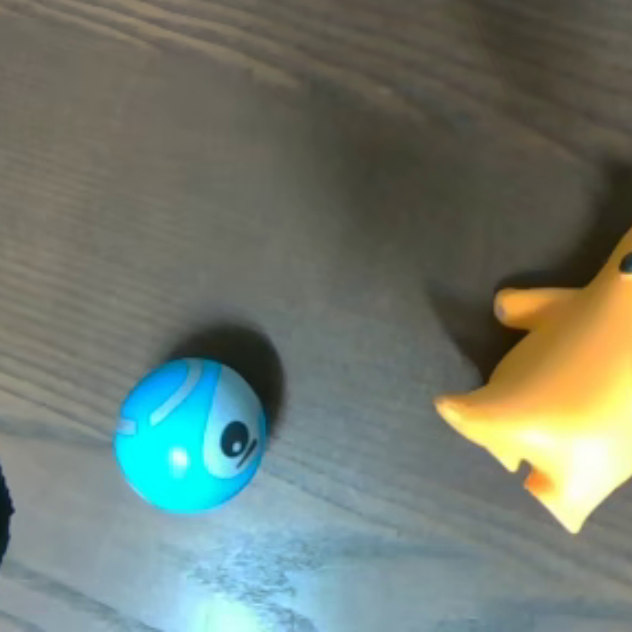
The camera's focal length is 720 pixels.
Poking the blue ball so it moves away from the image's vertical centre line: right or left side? Right.
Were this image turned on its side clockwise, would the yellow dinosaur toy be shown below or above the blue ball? Below.
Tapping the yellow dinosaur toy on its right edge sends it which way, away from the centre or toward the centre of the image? Toward the centre.
